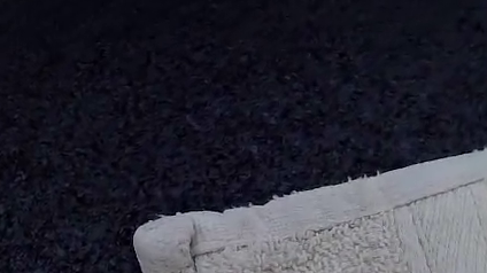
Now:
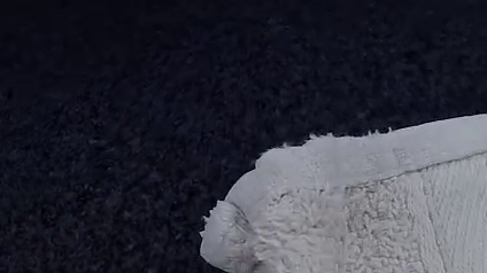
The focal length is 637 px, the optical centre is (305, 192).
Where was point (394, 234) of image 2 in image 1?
moved
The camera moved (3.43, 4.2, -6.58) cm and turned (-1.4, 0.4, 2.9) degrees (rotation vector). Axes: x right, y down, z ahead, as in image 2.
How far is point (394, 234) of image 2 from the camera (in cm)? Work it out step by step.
Match in image 1: it moved, so can't triangulate
Estimated depth ≈ 13.3 cm
